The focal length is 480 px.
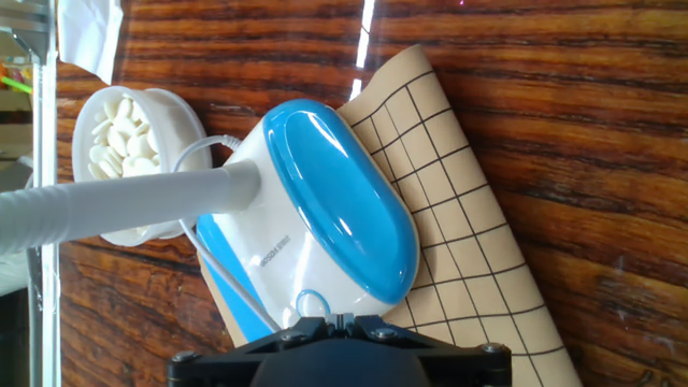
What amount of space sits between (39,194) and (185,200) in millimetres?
81

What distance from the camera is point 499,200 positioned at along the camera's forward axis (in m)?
0.278

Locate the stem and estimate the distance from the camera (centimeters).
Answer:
(130, 204), 26.4 centimeters

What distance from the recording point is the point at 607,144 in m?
0.244

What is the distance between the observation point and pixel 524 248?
273mm

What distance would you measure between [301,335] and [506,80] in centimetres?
19.4

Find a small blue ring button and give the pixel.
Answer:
(311, 305)

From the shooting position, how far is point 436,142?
0.265 m

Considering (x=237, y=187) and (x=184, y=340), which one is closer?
(x=237, y=187)

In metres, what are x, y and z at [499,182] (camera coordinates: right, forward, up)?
(0.086, 0.277, 0.004)

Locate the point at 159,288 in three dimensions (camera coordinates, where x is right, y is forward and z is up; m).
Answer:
(-0.181, 0.469, -0.096)

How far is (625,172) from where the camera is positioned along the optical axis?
0.792ft

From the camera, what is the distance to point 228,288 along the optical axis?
1.214 feet

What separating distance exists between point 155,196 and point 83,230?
4.2cm

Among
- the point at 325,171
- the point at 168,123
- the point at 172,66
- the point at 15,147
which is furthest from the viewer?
the point at 15,147

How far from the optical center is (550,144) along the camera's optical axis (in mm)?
259

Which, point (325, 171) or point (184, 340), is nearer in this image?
point (325, 171)

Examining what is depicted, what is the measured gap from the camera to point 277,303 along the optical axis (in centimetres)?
33.1

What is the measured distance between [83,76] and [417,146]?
401mm
